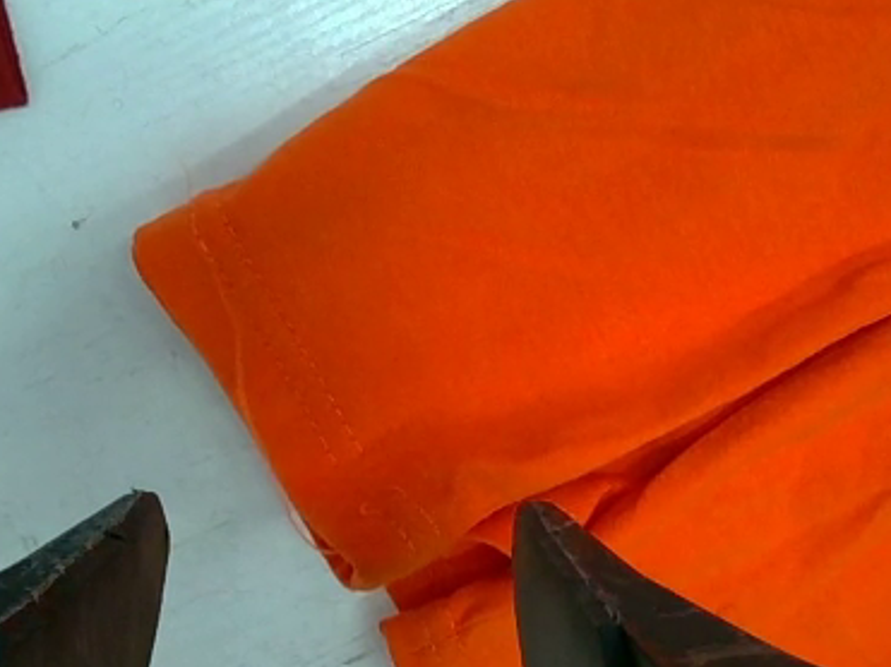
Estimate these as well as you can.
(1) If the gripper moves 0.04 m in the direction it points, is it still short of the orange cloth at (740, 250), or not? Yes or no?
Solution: Yes
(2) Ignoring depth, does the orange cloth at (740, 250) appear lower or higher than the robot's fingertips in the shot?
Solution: Higher
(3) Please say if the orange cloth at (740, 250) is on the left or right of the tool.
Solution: Right
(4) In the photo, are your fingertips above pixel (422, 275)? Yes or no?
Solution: No
